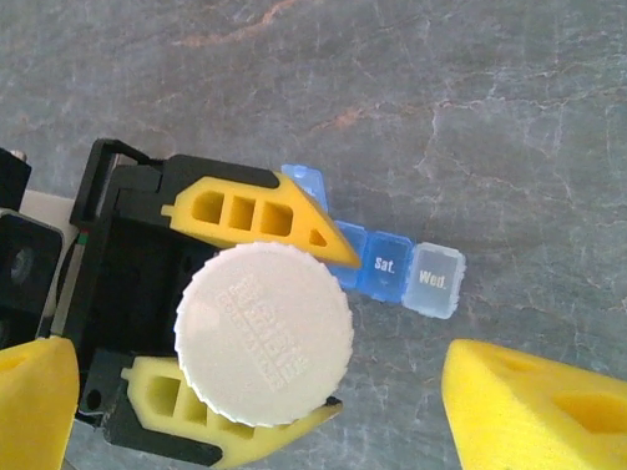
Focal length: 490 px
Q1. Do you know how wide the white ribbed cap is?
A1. Approximately 3.9 centimetres.

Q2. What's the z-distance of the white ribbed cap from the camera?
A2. Approximately 10.9 centimetres.

